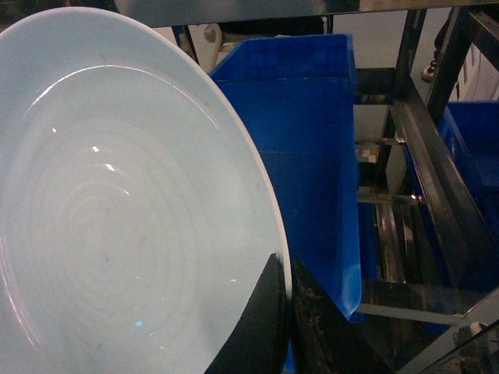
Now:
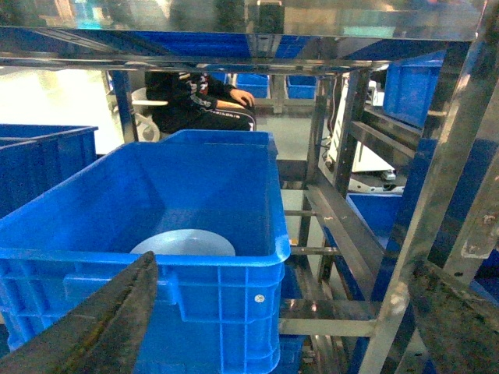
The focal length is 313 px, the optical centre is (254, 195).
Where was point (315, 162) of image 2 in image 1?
[406, 70]
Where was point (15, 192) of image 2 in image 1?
hidden
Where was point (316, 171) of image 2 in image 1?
[406, 83]
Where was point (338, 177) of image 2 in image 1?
[435, 90]
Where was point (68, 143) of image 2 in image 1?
hidden
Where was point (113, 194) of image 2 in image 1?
hidden
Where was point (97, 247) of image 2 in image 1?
hidden
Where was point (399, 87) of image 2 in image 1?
out of view
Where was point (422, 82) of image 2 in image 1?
out of view
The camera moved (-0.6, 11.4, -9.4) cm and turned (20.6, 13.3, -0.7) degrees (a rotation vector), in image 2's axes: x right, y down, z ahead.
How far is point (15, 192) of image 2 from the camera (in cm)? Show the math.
Match in image 1: hidden, so can't triangulate
Depth by eye ≈ 73.5 cm
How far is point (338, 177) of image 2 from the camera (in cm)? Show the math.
Match in image 1: (435, 90)
Lens distortion: small
Corrected for the turn = (435, 90) rotated by (-20.6, -13.3, 0.7) degrees = (342, 212)
Disparity in y = 212 - 177 = 35 px
Pixels from centre = 212 - 195 = 17 px
Depth = (focal length * move down - pixels from centre * move ahead) / disparity = (313 * 11.4 - 17 * (-9.4)) / 35 = (3568.2 - (-159.8)) / 35 = 3728 / 35 = 106.5 cm
